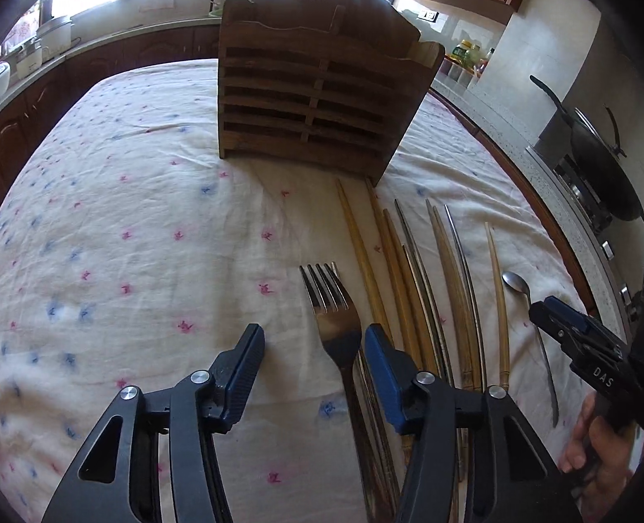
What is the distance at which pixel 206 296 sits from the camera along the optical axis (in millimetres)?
125

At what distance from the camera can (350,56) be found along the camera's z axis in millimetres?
124

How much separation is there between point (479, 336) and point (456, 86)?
88.1 cm

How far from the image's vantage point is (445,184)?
25.8 centimetres

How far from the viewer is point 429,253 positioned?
7.45 inches

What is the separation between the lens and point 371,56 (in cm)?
12.2

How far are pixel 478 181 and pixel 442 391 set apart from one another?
0.330 metres

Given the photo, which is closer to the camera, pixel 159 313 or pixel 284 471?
pixel 284 471

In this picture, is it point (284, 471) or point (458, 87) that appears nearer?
point (284, 471)

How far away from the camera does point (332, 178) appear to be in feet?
0.676

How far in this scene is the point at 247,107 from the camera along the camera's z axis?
6.17 inches

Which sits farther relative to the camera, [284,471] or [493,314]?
[493,314]

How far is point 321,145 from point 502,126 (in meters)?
0.598

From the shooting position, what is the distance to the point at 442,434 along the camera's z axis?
51 millimetres

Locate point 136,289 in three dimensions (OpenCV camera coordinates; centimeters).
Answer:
(-10.3, 1.5, 11.4)

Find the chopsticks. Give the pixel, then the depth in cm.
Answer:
(412, 283), 16.5 cm

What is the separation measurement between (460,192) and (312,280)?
225 millimetres

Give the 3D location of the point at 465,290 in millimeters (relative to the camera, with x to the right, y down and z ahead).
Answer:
(115, 23, 180)
